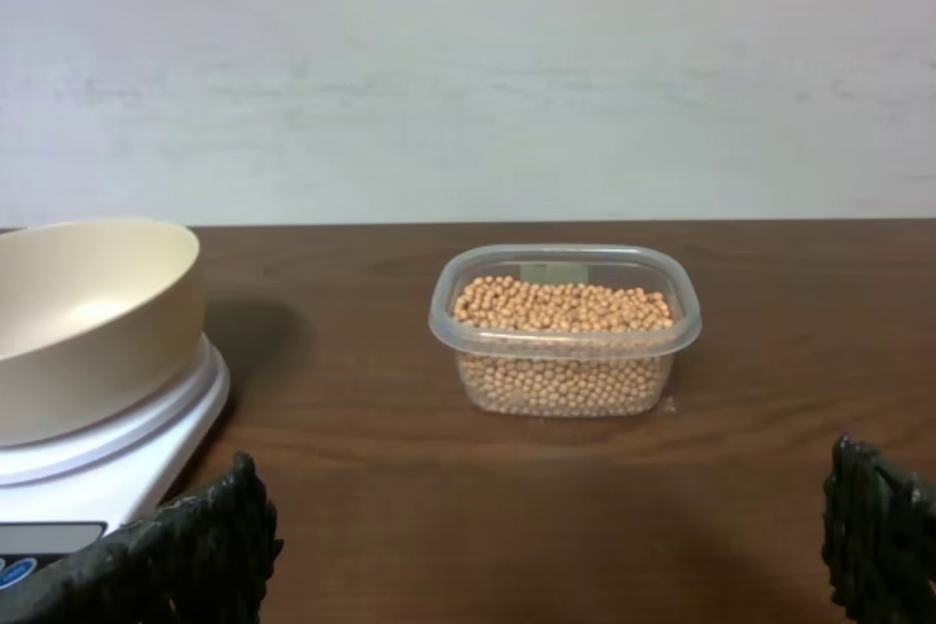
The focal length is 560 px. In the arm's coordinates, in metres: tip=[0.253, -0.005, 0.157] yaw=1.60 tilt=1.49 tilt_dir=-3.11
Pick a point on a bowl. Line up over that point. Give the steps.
Bowl: pixel (96, 297)
Going straight down, the gripper lands: below the image
Gap right in the image ≈ -0.294 m
Gap up in the image ≈ 0.255 m
Image right, in the arm's axes = (cos(yaw), sin(yaw)) = (cos(1.60), sin(1.60)) = (-0.029, 1.000)
Image up, in the arm's axes = (-sin(yaw), cos(yaw)) = (-1.000, -0.029)
Move = gap right * image right + gap up * image up = -0.294 * (-0.029, 1.000) + 0.255 * (-1.000, -0.029) = (-0.246, -0.301) m
Goal = tip + move = (0.253, -0.005) + (-0.246, -0.301) = (0.007, -0.306) m
Distance to move = sqrt((-0.246)^2 + (-0.301)^2) = 0.389 m
Lined up before the move (within 0.02 m)? 0.389 >= 0.02, so no
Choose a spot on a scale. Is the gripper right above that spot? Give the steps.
Scale: pixel (77, 482)
Going straight down, the gripper lands: below the image
Gap right in the image ≈ -0.233 m
Gap up in the image ≈ 0.134 m
Image right, in the arm's axes = (cos(yaw), sin(yaw)) = (cos(1.60), sin(1.60)) = (-0.029, 1.000)
Image up, in the arm's axes = (-sin(yaw), cos(yaw)) = (-1.000, -0.029)
Move = gap right * image right + gap up * image up = -0.233 * (-0.029, 1.000) + 0.134 * (-1.000, -0.029) = (-0.127, -0.237) m
Goal = tip + move = (0.253, -0.005) + (-0.127, -0.237) = (0.126, -0.242) m
Distance to move = sqrt((-0.127)^2 + (-0.237)^2) = 0.269 m
Lined up (within 0.02 m)? 0.269 >= 0.02, so no
